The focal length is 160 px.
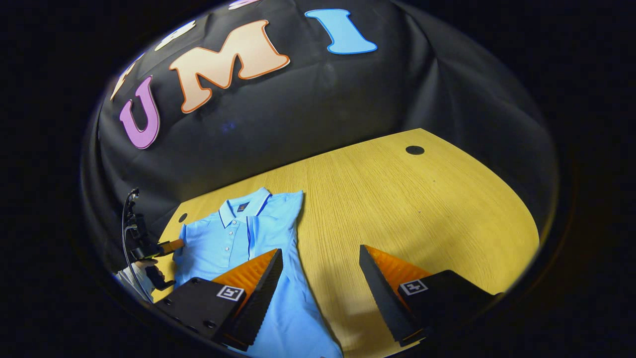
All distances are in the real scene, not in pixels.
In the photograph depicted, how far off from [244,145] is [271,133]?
3.78 inches

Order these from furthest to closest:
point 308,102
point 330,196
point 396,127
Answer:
1. point 396,127
2. point 308,102
3. point 330,196

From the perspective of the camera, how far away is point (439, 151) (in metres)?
0.329

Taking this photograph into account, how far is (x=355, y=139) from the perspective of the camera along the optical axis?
50.0 cm

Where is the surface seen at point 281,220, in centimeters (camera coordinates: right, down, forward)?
(-7.4, 8.5, 30.3)

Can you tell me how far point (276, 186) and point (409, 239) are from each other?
13.75 inches

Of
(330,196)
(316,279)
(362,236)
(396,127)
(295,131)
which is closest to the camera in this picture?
(316,279)

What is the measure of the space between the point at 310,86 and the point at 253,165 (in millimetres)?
330

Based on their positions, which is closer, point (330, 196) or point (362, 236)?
point (362, 236)

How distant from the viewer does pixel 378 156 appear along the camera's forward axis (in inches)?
15.62

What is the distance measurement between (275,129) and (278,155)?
97 mm

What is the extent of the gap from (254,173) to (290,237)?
335 mm

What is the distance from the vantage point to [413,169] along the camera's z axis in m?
0.312

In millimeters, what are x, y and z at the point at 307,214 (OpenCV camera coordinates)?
(-21, 69, 303)

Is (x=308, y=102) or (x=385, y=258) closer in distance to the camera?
(x=385, y=258)

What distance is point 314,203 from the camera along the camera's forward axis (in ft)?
1.058

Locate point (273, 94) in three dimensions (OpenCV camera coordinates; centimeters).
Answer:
(-12.4, -27.6, 36.1)

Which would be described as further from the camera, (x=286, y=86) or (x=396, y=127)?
(x=396, y=127)

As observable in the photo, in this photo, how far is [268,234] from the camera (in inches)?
10.82

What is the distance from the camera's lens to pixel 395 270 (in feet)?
0.298

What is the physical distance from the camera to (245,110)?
37.0 cm

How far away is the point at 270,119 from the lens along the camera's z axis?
405 mm

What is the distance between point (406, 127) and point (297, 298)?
0.661 m
